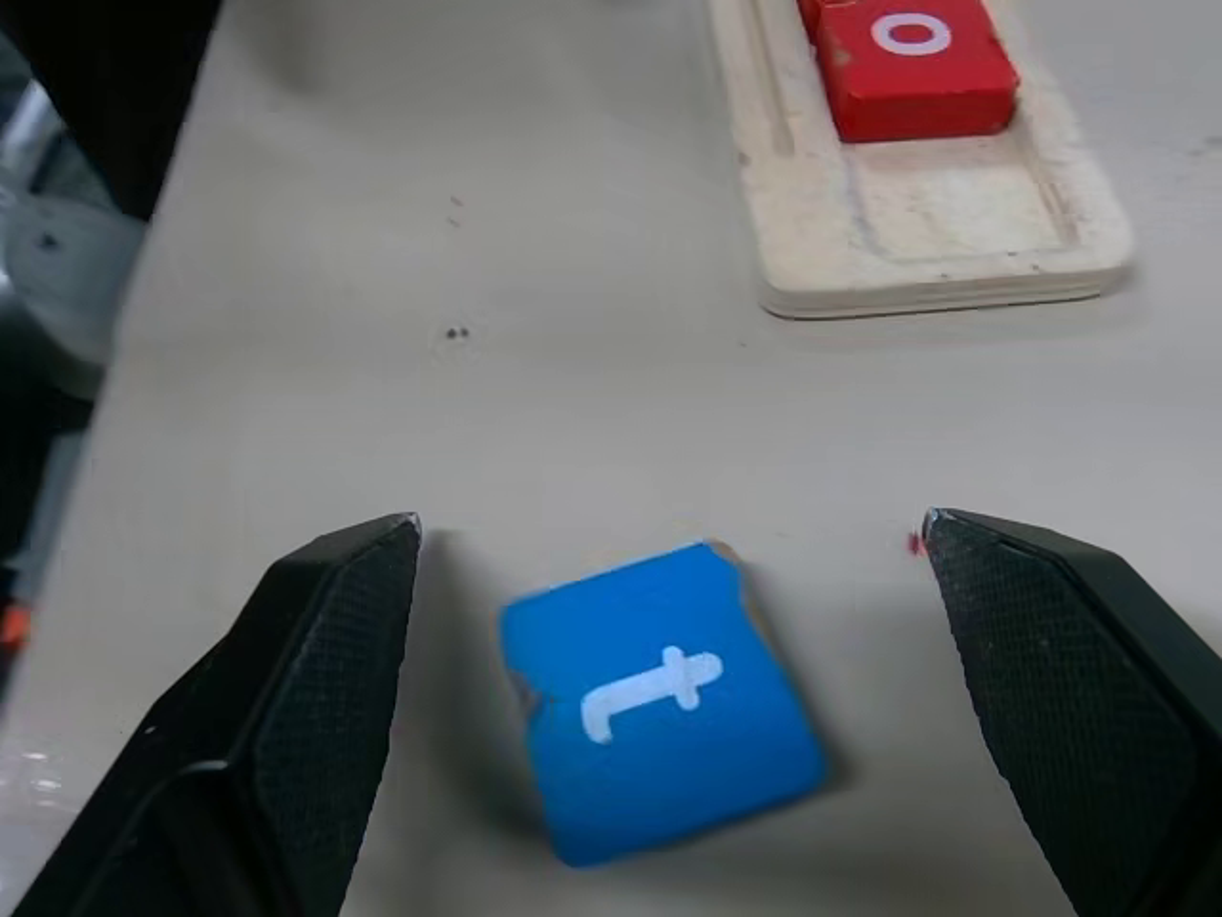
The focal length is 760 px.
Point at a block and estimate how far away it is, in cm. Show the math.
Location: (669, 730)
Opposite edges: (618, 571), (698, 831)
Size in pixels = sqrt((698 - 618)^2 + (831 - 571)^2) = 272 px
Real size: about 2.9 cm
Depth = focal length * real size / size in pixels = 760 * 2.9 / 272 = 8.1 cm
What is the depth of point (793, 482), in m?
0.104
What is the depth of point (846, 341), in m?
0.113
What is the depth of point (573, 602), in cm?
8.9
